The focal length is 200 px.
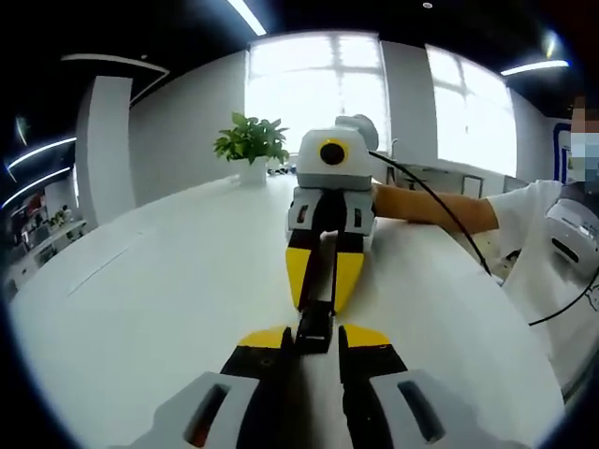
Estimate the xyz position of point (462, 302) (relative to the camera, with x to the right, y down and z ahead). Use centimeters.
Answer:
(13.6, 5.9, 12.7)

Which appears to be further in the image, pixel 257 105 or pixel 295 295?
pixel 257 105

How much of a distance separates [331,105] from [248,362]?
2.544m

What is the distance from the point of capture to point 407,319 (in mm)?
125

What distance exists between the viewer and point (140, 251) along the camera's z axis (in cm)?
24.7

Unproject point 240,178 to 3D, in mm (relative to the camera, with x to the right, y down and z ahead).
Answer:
(-330, -276, 902)

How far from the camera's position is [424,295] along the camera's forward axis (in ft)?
0.481

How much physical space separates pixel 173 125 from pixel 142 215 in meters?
2.546

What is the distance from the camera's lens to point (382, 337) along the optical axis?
85mm

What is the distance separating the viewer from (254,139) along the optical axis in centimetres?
81.5

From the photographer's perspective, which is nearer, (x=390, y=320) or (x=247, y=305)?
(x=390, y=320)

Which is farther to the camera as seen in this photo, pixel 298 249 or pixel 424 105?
pixel 424 105

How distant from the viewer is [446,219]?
283mm

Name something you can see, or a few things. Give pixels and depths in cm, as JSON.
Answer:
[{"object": "buckle", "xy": [315, 323], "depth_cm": 12.0}]

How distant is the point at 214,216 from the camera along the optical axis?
15.75 inches

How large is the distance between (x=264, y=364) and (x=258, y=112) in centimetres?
266.3

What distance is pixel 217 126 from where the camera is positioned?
81.47 inches

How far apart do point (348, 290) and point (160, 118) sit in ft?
11.234
